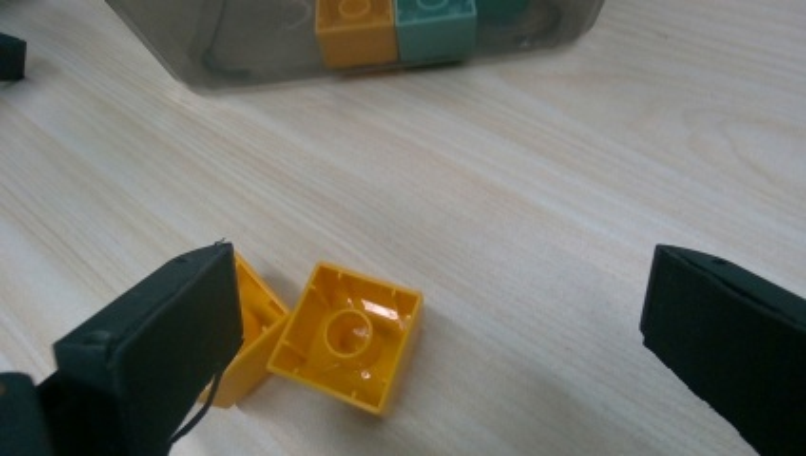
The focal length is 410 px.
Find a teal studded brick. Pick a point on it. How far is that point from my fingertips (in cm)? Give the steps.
Where the fingertips would meet: pixel (434, 259), depth ≈ 11.2 cm
Teal studded brick: pixel (434, 21), depth ≈ 16.1 cm
Ahead = object depth − fingertip depth = 16.1 − 11.2 = 4.9 cm
Right of the fingertips ≈ 0.4 cm
Down from the fingertips ≈ -9.0 cm
Total distance = √(ahead² + right² + down²) = √(4.9² + 0.4² + (-9.0)²) = 10.3 cm
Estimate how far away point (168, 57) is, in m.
0.167
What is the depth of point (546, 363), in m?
0.121
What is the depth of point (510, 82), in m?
0.177
